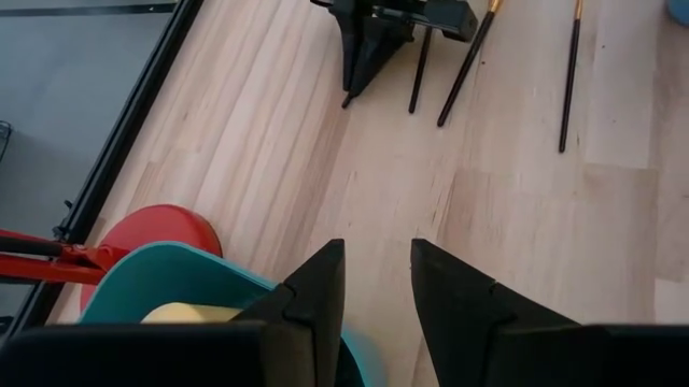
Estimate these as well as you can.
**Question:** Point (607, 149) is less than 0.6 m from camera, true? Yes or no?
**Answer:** Yes.

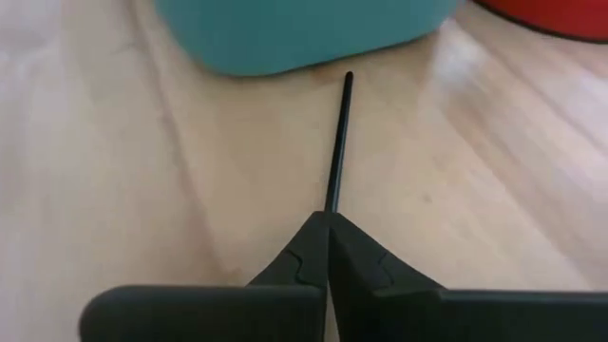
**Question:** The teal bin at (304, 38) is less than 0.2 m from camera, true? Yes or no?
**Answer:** Yes.

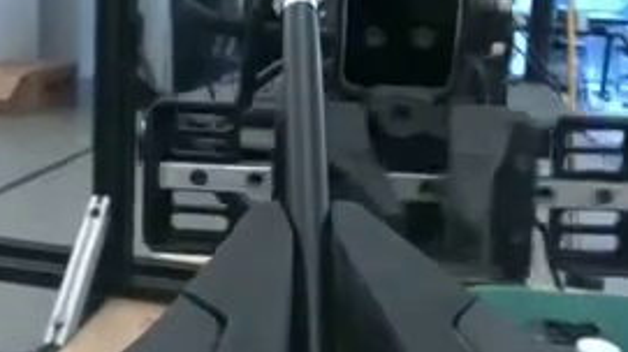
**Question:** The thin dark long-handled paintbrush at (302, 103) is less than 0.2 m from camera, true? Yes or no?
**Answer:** Yes.

